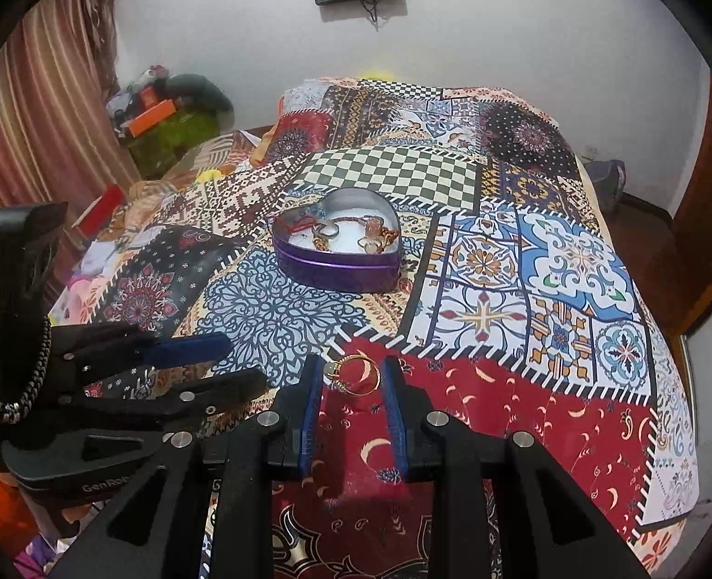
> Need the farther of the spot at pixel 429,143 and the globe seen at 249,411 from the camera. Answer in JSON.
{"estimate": null}
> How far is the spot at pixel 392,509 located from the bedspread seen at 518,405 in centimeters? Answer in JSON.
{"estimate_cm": 9.7}
